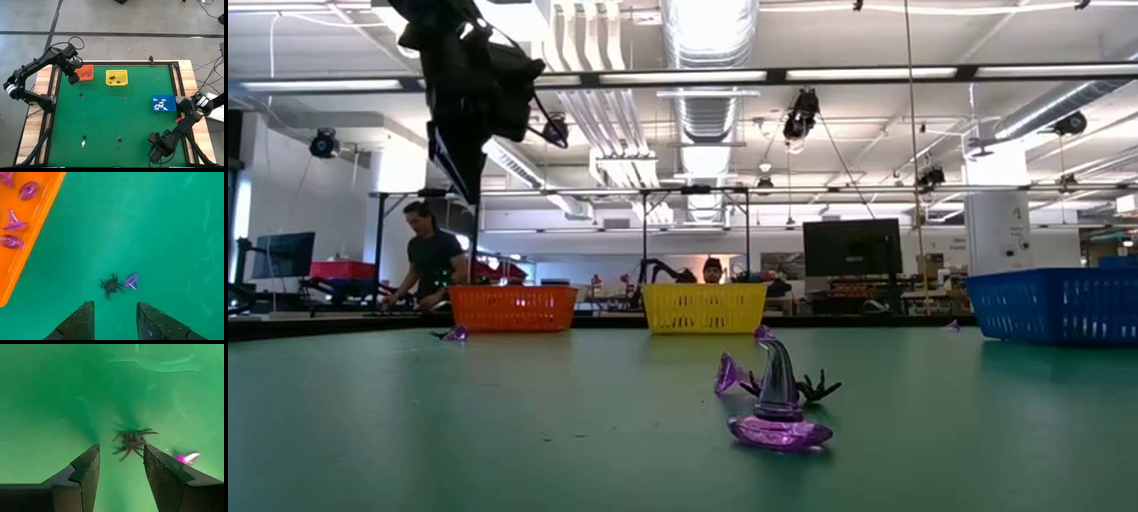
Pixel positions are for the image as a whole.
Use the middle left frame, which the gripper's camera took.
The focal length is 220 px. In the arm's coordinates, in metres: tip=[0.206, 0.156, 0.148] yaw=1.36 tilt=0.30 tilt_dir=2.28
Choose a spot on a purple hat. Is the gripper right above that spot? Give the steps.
Purple hat: at (132, 281)
Where the gripper would land: (82, 275)
Gap right in the picture ≈ 0.064 m
Gap up in the picture ≈ -0.010 m
Picture right, in the arm's axes = (cos(yaw), sin(yaw)) = (cos(1.36), sin(1.36)) = (0.209, 0.978)
Picture up, in the arm's axes = (-sin(yaw), cos(yaw)) = (-0.978, 0.209)
Move = gap right · picture right + gap up · picture up = 0.064 · (0.209, 0.978) + (-0.010) · (-0.978, 0.209) = (0.023, 0.061) m
Goal = tip + move = (0.206, 0.156) + (0.023, 0.061) = (0.229, 0.217) m
Distance to move = √(0.023² + 0.061²) = 0.065 m
Lined up (within 0.02 m)? 0.065 ≥ 0.02, so no
